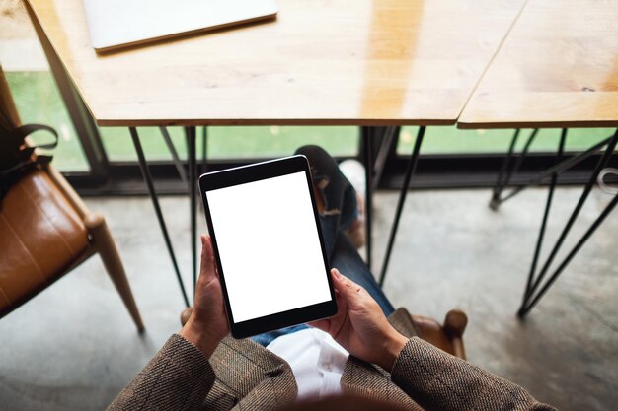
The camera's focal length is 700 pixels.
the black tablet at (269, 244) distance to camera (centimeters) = 85
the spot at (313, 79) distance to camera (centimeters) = 93
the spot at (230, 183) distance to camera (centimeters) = 82
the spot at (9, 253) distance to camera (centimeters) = 100
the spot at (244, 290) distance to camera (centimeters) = 84
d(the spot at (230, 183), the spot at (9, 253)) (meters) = 0.39
